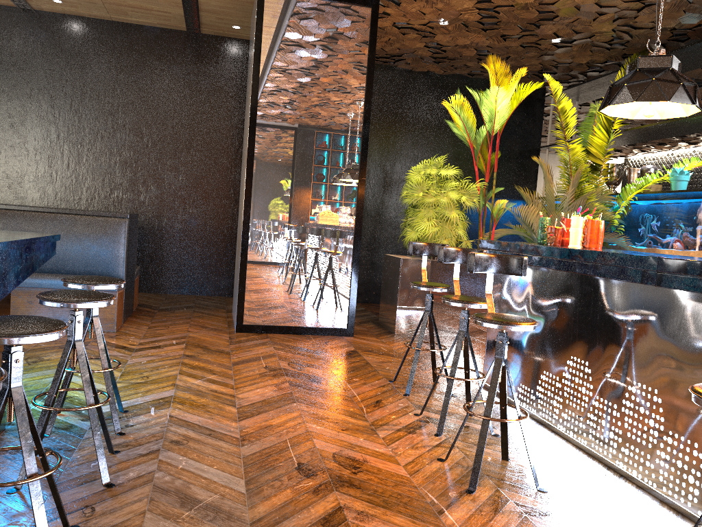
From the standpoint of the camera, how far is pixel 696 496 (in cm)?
271

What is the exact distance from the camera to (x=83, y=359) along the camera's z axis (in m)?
2.69

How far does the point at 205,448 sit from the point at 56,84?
6.94 m

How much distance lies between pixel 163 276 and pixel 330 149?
3706 millimetres

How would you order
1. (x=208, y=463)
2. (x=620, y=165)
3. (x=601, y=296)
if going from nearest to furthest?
(x=208, y=463) → (x=601, y=296) → (x=620, y=165)

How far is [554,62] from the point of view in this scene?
8327mm

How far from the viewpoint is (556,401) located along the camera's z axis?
12.6 feet

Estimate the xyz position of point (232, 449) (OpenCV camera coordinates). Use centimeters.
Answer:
(-62, 96, 315)

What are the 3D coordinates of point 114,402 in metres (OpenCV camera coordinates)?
(-1.27, 0.75, 3.27)

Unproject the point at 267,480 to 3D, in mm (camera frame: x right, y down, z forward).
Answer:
(-384, 1001, 2806)

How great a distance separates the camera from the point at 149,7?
7.69m

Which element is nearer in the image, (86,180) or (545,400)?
(545,400)

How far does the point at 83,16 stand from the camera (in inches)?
325

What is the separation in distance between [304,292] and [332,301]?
0.33 m

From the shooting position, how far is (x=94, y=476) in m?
2.71

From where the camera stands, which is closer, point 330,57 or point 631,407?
point 631,407

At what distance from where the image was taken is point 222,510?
97.9 inches

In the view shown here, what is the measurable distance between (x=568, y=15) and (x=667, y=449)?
203 inches

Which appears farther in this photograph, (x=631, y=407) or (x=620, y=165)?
(x=620, y=165)

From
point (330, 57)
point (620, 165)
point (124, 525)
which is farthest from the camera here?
point (620, 165)

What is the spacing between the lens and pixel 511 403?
4.40m

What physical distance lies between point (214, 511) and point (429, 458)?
123cm

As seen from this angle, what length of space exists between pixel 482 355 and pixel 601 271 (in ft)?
9.69
